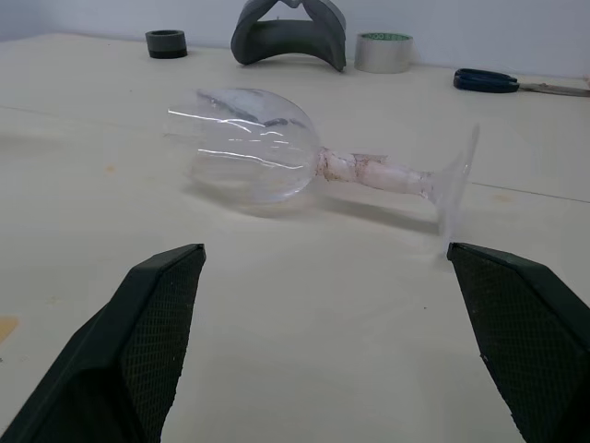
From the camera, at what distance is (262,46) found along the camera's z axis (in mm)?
557

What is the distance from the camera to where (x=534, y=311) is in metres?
0.068

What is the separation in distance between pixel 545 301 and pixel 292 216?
0.180 m

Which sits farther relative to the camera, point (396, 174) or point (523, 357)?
point (396, 174)

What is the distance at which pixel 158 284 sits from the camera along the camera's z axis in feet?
0.232

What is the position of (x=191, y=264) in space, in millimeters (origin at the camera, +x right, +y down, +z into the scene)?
(-24, 11, 91)

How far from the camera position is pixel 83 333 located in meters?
0.062

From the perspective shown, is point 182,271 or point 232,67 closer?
point 182,271

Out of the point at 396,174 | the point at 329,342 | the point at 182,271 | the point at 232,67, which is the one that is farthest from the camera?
the point at 232,67

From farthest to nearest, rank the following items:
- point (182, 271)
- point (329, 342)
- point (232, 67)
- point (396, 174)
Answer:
point (232, 67) → point (396, 174) → point (329, 342) → point (182, 271)

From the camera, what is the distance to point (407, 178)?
0.221m

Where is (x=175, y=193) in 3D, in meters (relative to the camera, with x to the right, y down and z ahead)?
(-0.081, -0.019, 0.261)

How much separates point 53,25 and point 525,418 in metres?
1.051

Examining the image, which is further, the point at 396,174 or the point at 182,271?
the point at 396,174

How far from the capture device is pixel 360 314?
0.169 metres

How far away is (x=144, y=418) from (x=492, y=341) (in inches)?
2.92

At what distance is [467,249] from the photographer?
9.3 centimetres

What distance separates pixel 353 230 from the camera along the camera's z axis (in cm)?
22.8

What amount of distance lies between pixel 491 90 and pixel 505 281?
521 mm

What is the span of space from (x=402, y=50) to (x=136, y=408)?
596 millimetres

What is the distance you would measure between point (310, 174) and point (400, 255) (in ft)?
0.247

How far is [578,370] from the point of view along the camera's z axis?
58 mm

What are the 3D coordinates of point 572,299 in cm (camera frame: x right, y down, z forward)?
(5.3, 1.5, 6.6)
